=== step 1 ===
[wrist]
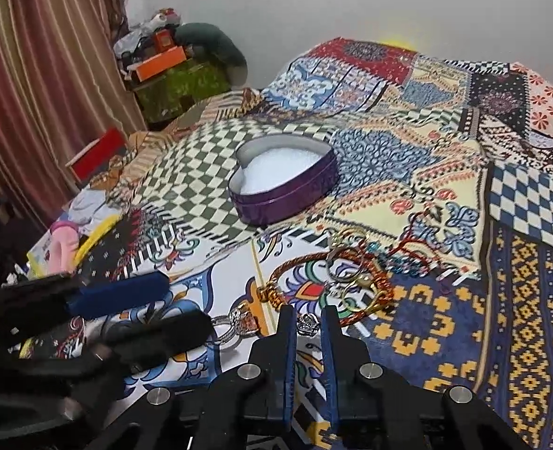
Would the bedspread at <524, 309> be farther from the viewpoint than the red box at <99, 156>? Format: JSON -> {"estimate": false}
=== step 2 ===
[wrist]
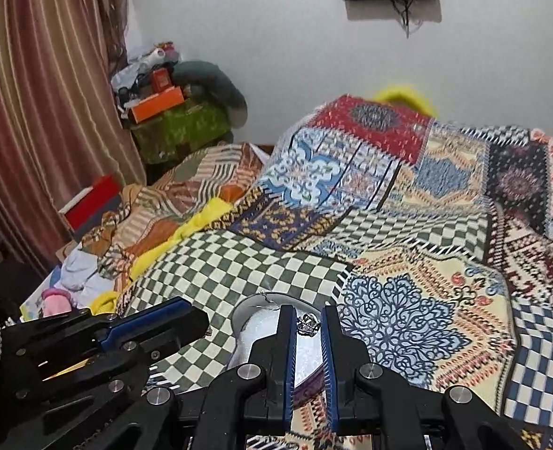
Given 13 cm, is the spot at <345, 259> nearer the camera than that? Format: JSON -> {"estimate": false}
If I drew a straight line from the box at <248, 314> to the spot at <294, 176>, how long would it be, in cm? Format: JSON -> {"estimate_cm": 29.5}
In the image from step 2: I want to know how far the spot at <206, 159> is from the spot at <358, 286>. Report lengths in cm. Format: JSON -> {"estimate_cm": 97.1}
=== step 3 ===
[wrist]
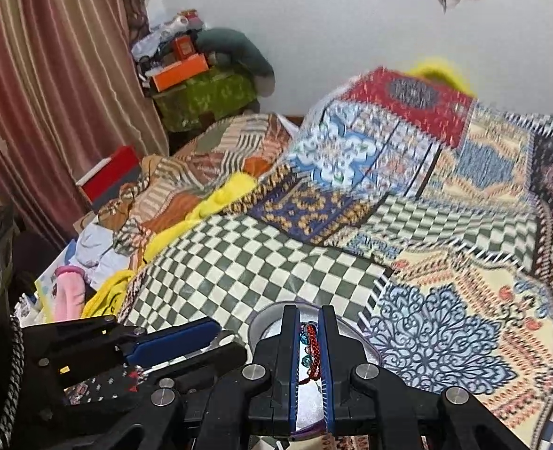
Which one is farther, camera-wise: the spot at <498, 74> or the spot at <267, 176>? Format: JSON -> {"estimate": "spot at <498, 74>"}
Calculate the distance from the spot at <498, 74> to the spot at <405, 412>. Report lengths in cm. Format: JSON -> {"estimate_cm": 132.6}
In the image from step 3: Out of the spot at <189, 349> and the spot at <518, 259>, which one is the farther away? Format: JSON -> {"estimate": "spot at <518, 259>"}
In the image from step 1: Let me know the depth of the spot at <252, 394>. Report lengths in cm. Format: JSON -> {"estimate_cm": 6.9}
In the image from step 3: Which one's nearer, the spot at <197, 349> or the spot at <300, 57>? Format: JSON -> {"estimate": "spot at <197, 349>"}
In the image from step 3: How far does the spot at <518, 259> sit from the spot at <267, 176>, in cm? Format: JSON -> {"estimate_cm": 32.8}
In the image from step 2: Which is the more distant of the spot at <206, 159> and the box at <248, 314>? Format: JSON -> {"estimate": "spot at <206, 159>"}
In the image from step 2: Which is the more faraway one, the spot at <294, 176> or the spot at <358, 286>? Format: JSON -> {"estimate": "spot at <294, 176>"}
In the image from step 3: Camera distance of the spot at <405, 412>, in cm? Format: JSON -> {"estimate_cm": 5.5}
